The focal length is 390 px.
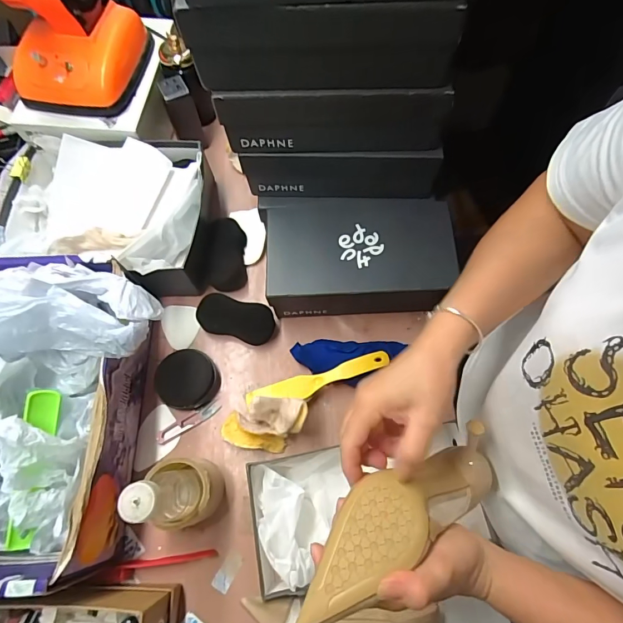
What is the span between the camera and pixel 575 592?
280mm

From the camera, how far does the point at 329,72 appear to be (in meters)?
0.469

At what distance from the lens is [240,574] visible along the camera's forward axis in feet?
1.779

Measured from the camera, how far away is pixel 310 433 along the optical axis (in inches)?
24.79

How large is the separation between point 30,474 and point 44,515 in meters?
0.055

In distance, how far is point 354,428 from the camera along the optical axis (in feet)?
1.055

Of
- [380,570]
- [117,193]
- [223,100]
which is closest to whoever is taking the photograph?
[380,570]

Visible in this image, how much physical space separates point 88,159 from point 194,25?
0.379 metres

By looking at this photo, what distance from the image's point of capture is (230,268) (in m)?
0.703

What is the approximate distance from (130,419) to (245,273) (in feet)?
0.974

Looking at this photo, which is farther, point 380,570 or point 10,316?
point 10,316

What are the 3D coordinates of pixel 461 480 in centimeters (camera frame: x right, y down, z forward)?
(14.2, 15.9, 35.6)

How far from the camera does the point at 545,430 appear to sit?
0.285 metres

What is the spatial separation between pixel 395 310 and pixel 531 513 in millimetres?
388

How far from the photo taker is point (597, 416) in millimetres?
233

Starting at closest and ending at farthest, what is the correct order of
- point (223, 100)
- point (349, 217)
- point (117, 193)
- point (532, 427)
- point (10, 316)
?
point (532, 427)
point (10, 316)
point (223, 100)
point (349, 217)
point (117, 193)

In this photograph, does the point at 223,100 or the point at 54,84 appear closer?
the point at 223,100

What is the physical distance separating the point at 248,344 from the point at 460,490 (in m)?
0.419

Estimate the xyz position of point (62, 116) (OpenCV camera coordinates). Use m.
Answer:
(-0.423, -0.332, 0.713)

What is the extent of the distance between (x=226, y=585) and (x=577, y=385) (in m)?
0.526

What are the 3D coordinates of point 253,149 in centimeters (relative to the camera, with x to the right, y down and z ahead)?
(-7.9, -22.7, 57.0)

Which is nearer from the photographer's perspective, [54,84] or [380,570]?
[380,570]

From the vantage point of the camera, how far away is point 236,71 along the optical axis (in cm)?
47.9
